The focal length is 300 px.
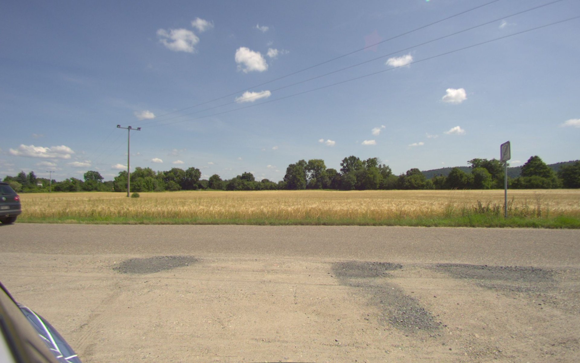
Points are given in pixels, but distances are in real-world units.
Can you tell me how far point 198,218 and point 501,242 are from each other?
965cm

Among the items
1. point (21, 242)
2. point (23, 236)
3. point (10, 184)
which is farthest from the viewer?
point (10, 184)

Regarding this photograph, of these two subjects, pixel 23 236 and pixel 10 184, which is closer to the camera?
pixel 23 236

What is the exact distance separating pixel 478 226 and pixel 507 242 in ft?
9.89

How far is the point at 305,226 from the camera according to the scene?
1038 cm

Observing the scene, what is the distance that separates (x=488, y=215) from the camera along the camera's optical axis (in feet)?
33.6

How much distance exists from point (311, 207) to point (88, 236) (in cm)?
792

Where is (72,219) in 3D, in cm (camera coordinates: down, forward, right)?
(160, 1261, -890)

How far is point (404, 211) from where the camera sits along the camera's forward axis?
12.2 meters

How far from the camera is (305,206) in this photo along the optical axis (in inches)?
504

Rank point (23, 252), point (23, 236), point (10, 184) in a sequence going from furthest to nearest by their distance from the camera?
point (10, 184), point (23, 236), point (23, 252)

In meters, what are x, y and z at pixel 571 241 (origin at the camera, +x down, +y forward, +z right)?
(1.42, 7.24, 6.87)

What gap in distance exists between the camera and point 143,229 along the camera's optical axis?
10021 millimetres

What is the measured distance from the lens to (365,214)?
12418mm

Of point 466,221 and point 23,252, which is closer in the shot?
point 23,252

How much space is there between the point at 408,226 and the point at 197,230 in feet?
22.8

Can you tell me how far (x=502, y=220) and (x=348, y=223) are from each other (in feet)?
16.4

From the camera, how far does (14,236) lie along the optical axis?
870 centimetres

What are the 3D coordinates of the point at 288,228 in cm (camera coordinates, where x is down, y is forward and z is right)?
(151, 965, 11)

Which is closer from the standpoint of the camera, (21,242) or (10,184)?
(21,242)

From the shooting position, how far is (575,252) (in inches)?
243

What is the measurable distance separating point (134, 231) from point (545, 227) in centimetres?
1290

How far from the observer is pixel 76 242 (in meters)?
7.76
